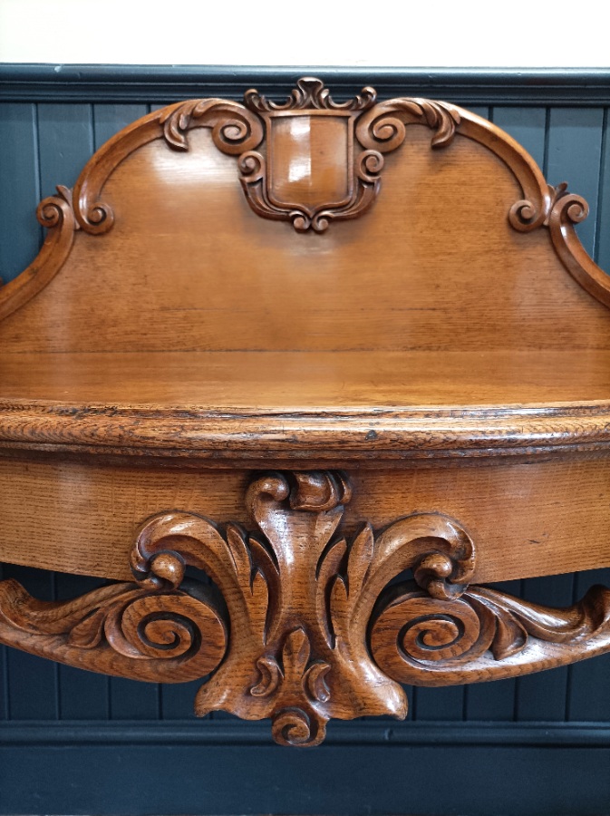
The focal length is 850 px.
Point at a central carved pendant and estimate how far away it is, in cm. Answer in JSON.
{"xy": [304, 599], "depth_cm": 103.2}
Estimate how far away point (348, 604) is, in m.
1.030
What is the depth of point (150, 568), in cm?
104.0
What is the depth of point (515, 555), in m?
1.043
